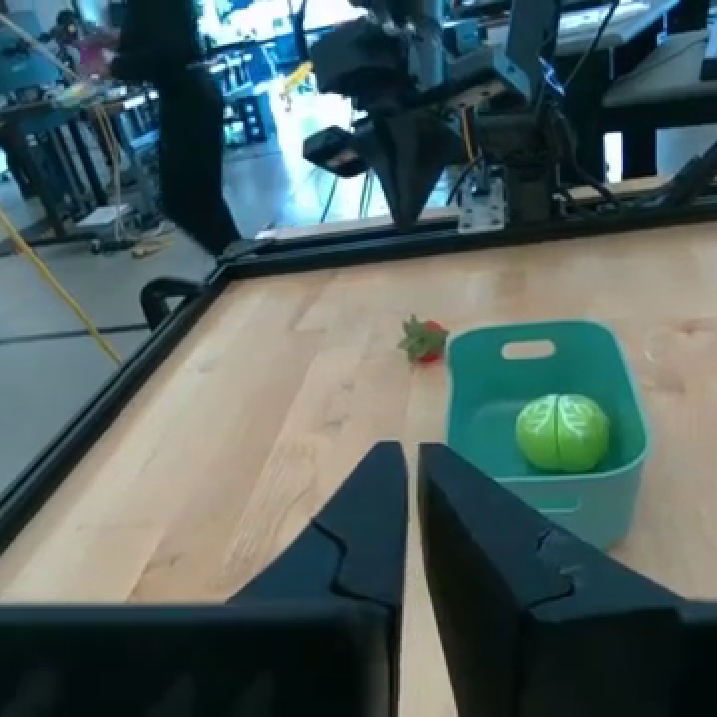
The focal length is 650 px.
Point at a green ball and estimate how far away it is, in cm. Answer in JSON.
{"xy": [560, 425], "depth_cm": 35.5}
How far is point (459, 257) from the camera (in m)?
0.706
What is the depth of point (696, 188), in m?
0.651
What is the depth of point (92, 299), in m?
3.412
